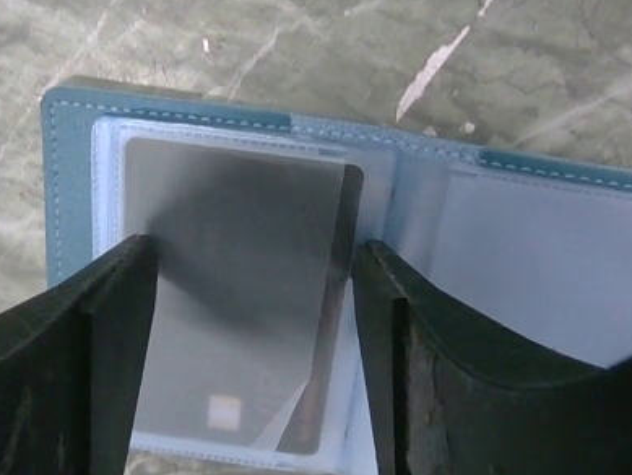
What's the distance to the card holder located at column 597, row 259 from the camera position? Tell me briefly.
14.9 centimetres.

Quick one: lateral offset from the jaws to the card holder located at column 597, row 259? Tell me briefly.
Just about 7.8 centimetres right.

